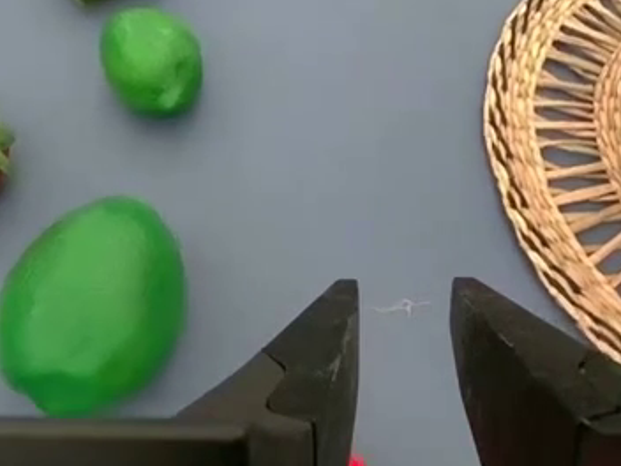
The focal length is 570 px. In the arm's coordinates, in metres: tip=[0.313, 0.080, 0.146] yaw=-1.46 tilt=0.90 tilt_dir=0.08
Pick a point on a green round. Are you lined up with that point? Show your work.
Green round: at (147, 43)
Where the gripper would land if lowered straight down: (357, 431)
Offset right in the picture ≈ -0.107 m
Offset up in the picture ≈ 0.173 m
Picture right, in the arm's axes = (cos(yaw), sin(yaw)) = (cos(-1.46), sin(-1.46)) = (0.111, -0.994)
Picture up, in the arm's axes = (-sin(yaw), cos(yaw)) = (0.994, 0.111)
Move = offset right × picture right + offset up × picture up = -0.107 × (0.111, -0.994) + 0.173 × (0.994, 0.111) = (0.160, 0.126) m
Target = tip + move = (0.313, 0.080) + (0.160, 0.126) = (0.473, 0.206) m
Length of the move = √(0.160² + 0.126²) = 0.204 m
Lined up (within 0.02 m)? 0.204 ≥ 0.02, so no
